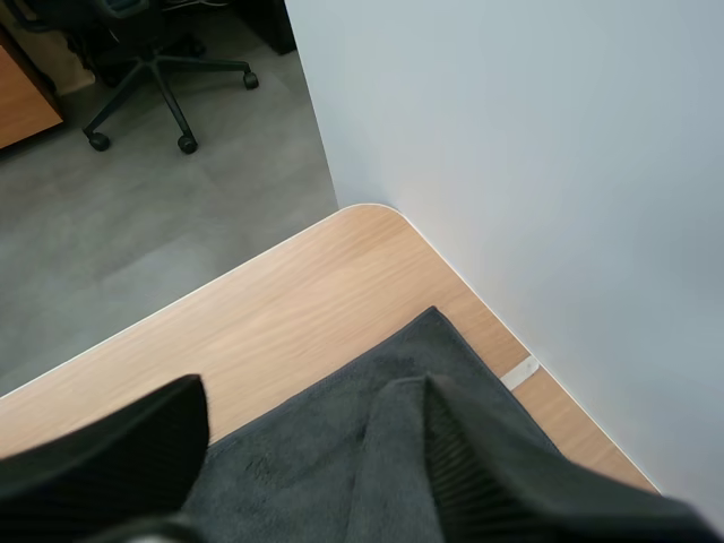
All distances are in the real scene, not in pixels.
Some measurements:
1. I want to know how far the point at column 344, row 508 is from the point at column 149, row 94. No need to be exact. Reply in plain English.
The direct distance between the point at column 344, row 508 and the point at column 149, row 94 works out to 196 centimeters.
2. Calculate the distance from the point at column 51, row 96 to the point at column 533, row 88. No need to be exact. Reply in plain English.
The direct distance between the point at column 51, row 96 and the point at column 533, row 88 works out to 212 centimeters.
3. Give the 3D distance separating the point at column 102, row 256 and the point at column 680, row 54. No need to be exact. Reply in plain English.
The direct distance between the point at column 102, row 256 and the point at column 680, row 54 works out to 155 centimeters.
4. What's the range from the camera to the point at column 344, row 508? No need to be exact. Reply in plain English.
In this image, the depth of the point at column 344, row 508 is roughly 29 centimeters.
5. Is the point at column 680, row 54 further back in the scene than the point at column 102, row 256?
no
